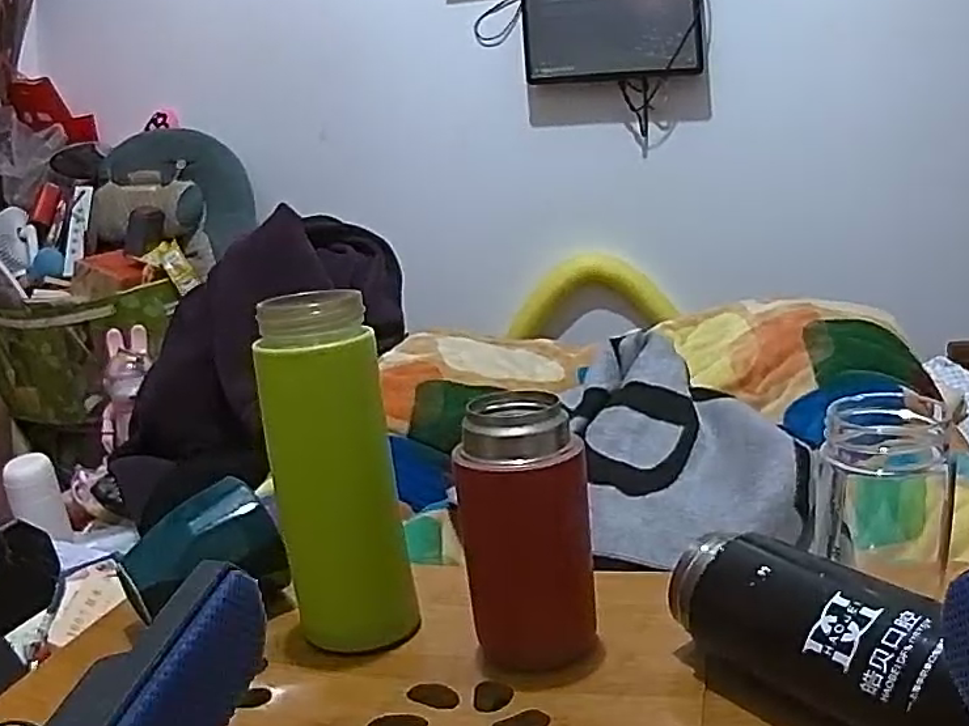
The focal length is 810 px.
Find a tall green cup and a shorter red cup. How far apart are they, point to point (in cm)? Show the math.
Tall green cup: at (334, 474), depth ≈ 37.1 cm
Shorter red cup: at (524, 533), depth ≈ 35.4 cm
Gap in the image plane ≈ 9.6 cm
Depth gap = 37.1 − 35.4 = 1.7 cm
Distance = √(gap in the image plane² + depth gap²) = √(9.6² + 1.7²) = 9.7 cm
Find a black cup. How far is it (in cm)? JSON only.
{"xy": [858, 663], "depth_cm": 28.1}
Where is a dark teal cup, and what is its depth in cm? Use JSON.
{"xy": [210, 526], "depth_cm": 40.8}
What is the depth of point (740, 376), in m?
1.049
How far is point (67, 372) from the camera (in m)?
1.648
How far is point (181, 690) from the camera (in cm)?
8.3
